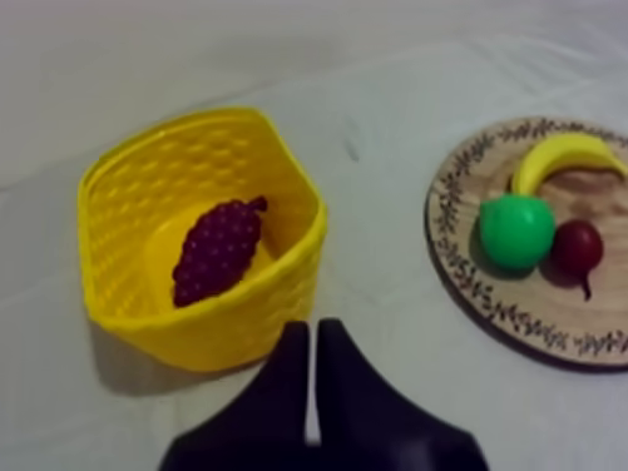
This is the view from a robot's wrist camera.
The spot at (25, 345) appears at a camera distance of 437 mm.
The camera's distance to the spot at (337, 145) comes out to 565 mm.
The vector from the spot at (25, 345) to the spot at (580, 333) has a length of 533 mm.
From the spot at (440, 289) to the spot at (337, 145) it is 228 mm.
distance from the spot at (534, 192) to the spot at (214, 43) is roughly 446 mm
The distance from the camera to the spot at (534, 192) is 469 mm.
